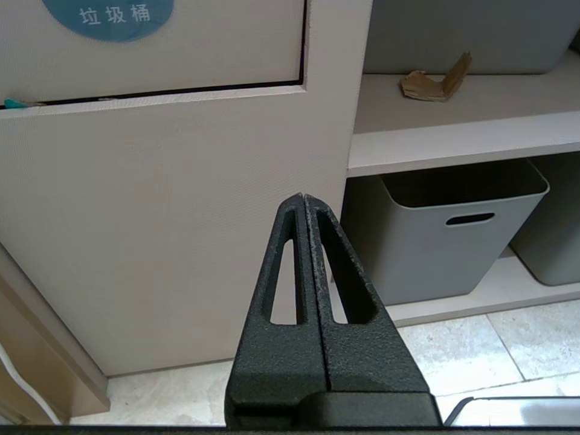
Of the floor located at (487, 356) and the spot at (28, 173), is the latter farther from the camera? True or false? false
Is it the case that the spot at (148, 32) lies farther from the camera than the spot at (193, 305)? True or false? false
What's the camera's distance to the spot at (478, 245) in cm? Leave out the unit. 70.6
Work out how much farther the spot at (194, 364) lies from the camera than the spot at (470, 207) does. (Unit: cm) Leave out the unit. 13.7
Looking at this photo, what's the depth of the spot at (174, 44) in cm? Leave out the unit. 33.0
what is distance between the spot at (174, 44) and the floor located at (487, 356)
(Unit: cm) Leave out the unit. 80.0
